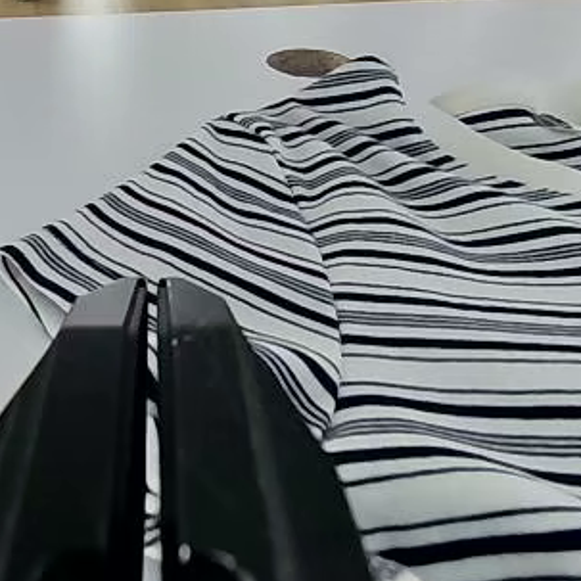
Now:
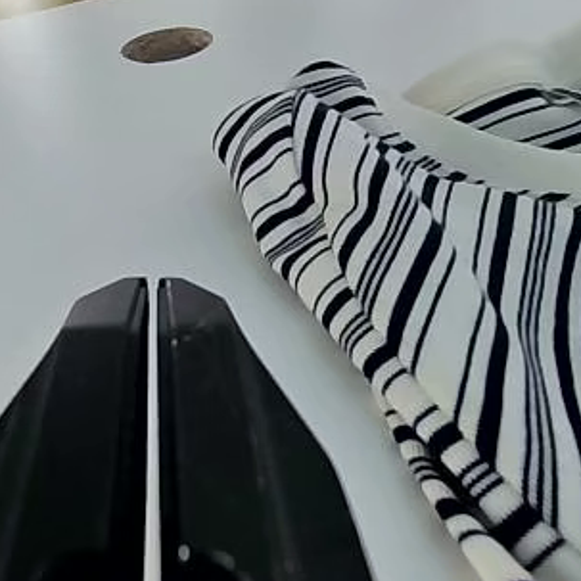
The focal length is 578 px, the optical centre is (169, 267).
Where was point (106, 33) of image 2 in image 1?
[245, 43]
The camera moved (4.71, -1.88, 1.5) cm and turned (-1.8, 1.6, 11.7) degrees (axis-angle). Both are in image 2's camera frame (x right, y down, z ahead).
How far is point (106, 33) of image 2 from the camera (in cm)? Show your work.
In image 1: (245, 43)
Lens distortion: small
Corrected for the turn = (245, 43) rotated by (1.8, -1.6, -11.7) degrees = (180, 13)
Disparity in x = 180 - 106 = 74 px
Pixels from centre = 180 - 169 = 11 px
Depth = (focal length · move right - pixels from centre · move ahead) / disparity = (578 · 4.71 - 11 · 1.5) / 74 = (2722.38 - 16.5) / 74 = 2705.88 / 74 = 36.6 cm
